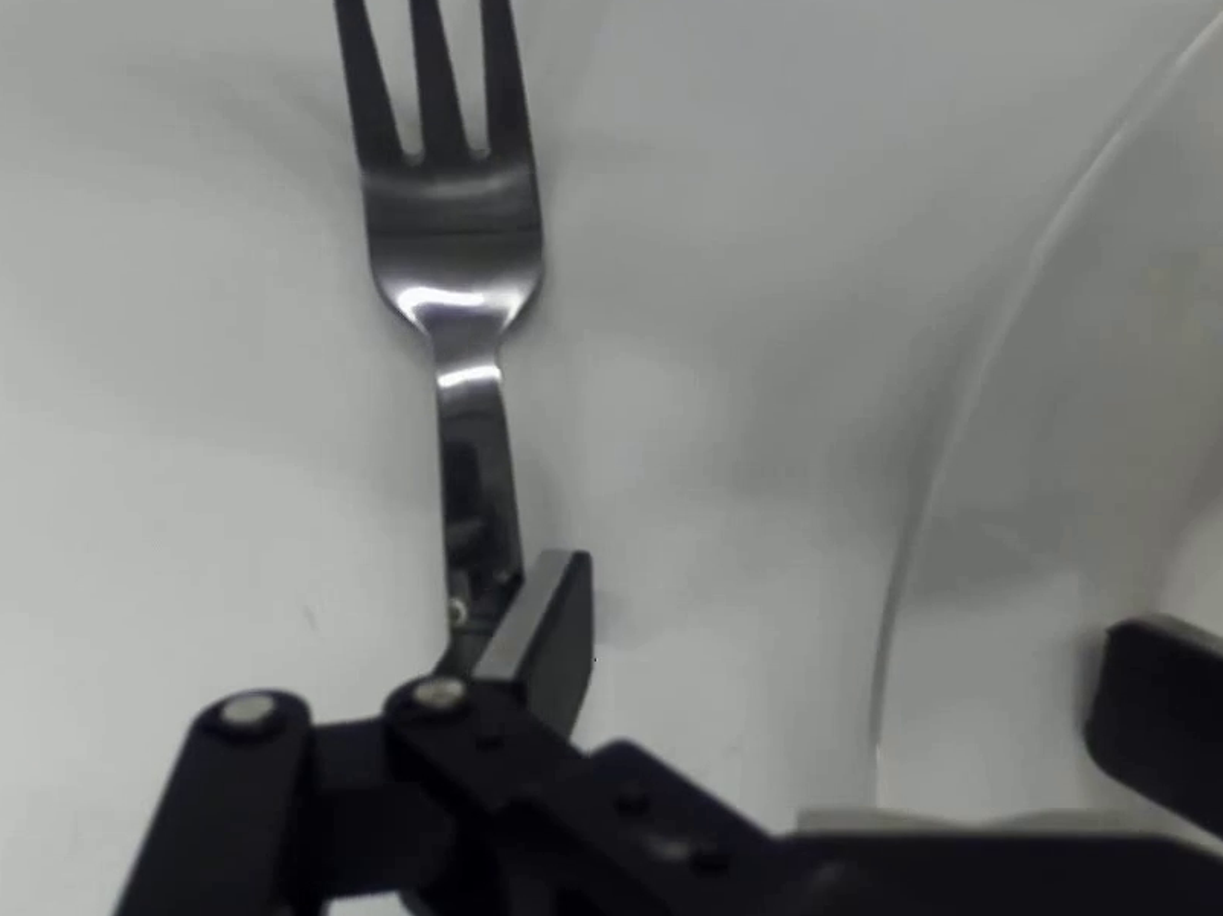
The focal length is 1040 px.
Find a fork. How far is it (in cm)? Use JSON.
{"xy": [452, 212], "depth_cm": 14.9}
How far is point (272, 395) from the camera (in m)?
0.156
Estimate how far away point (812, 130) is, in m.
0.149
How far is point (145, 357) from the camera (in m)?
0.155
